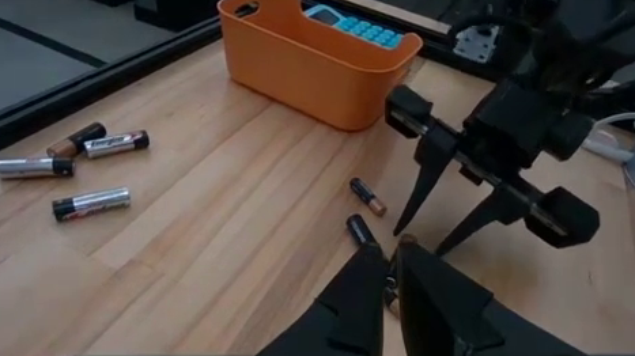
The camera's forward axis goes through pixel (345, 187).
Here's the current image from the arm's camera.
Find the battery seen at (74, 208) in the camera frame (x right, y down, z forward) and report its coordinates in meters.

(-0.189, 0.015, 0.306)

